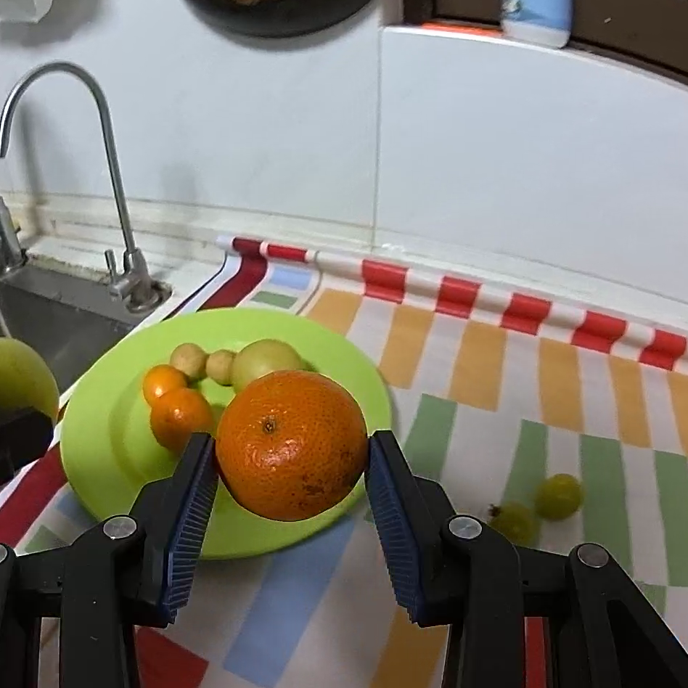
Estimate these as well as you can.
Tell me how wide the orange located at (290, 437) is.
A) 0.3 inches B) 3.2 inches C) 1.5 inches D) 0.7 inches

C)

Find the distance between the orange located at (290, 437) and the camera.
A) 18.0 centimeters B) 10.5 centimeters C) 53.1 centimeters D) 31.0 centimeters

B)

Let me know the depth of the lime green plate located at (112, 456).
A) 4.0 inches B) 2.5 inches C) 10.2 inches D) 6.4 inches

C)

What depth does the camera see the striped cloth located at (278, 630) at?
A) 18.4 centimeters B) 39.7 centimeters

A)

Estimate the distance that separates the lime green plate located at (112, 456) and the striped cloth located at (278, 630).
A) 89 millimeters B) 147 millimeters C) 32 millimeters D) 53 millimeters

B)

